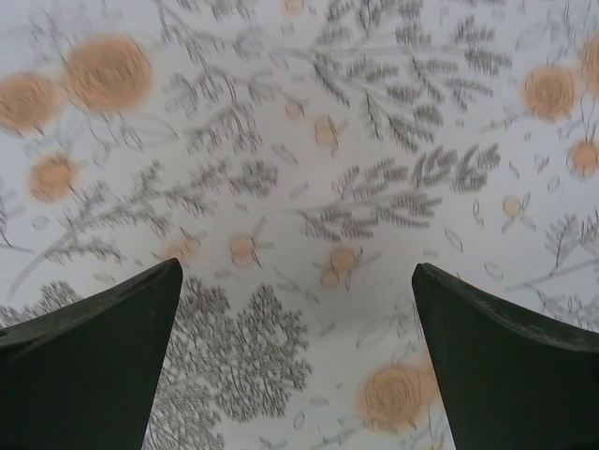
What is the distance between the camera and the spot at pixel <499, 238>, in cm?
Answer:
18 centimeters
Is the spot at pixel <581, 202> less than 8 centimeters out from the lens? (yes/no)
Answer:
No
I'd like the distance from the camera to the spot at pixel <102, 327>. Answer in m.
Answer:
0.09 meters
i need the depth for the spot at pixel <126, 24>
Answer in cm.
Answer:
18 centimeters
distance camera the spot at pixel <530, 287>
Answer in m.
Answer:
0.18 meters
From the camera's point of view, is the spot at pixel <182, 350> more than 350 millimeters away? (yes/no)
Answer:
No
